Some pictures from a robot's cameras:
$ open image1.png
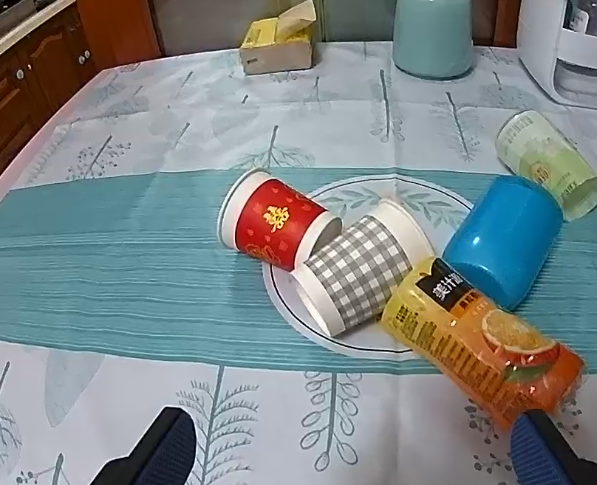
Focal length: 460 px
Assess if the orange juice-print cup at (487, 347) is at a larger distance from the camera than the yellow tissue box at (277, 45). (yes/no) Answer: no
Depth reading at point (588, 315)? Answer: around 30.1 cm
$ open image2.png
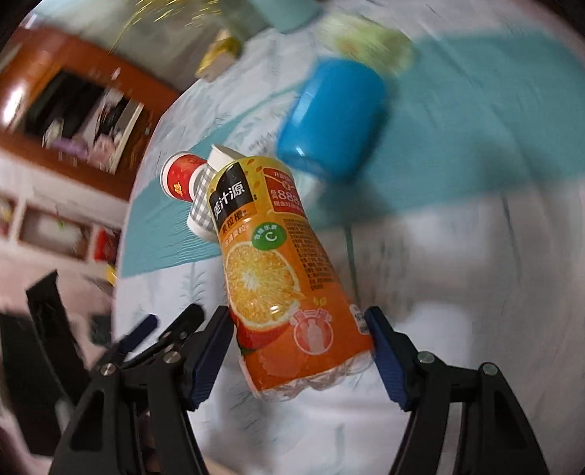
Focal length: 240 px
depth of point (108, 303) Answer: around 121.1 cm
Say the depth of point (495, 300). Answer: around 10.8 cm
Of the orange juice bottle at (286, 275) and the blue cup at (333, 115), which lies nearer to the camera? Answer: the orange juice bottle
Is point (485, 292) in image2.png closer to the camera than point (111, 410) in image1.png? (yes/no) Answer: yes
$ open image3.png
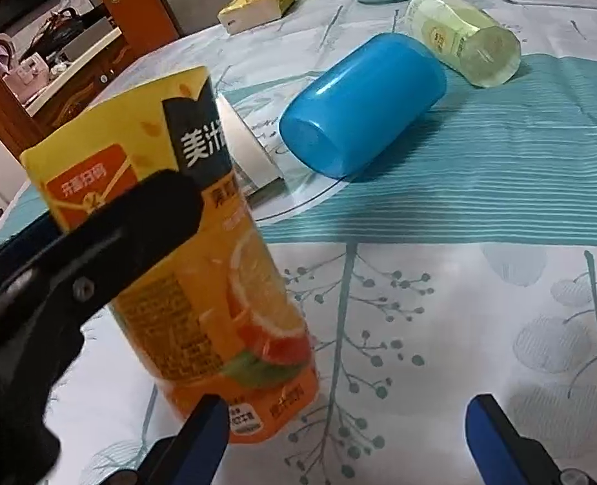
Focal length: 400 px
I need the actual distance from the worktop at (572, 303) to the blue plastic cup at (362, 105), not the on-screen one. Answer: around 15.7 cm
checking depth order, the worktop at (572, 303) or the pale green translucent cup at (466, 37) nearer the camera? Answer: the worktop
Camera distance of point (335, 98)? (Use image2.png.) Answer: around 17.2 cm
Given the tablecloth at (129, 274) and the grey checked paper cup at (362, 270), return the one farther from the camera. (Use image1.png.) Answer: the tablecloth
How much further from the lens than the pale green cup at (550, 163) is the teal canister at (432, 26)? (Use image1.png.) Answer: around 17.2 cm
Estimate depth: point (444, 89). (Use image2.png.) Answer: around 16.1 cm
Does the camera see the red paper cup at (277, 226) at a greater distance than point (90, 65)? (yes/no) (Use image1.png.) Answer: no
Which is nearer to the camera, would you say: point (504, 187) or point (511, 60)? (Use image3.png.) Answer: point (504, 187)
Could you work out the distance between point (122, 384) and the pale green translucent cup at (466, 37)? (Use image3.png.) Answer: around 32.6 cm
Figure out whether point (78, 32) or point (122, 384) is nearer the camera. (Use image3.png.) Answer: point (122, 384)
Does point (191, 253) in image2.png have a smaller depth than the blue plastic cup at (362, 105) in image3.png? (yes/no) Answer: no
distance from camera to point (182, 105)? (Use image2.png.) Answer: around 56.9 cm
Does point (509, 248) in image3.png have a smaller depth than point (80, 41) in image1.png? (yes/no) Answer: yes
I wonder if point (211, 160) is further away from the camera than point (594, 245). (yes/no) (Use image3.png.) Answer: no
